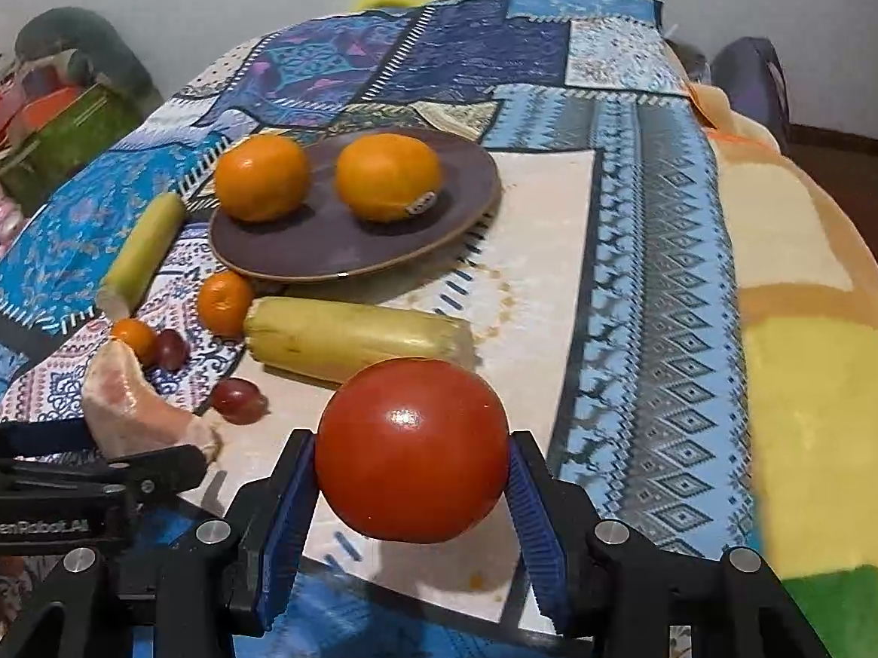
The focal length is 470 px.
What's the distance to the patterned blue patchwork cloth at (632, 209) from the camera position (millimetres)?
248 millimetres
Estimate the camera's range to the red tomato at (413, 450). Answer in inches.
3.9 inches
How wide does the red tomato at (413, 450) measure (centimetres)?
4.8 centimetres
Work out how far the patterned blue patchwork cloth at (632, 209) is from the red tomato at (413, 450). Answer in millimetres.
222 millimetres
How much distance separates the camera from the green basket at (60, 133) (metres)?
1.081 metres
